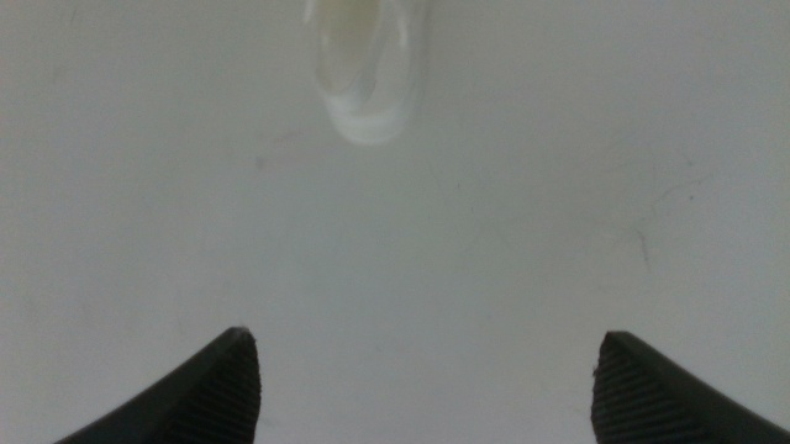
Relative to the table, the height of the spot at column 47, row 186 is 0.0 cm.
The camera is 25.2 cm above the table.
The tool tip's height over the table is 13.8 cm.
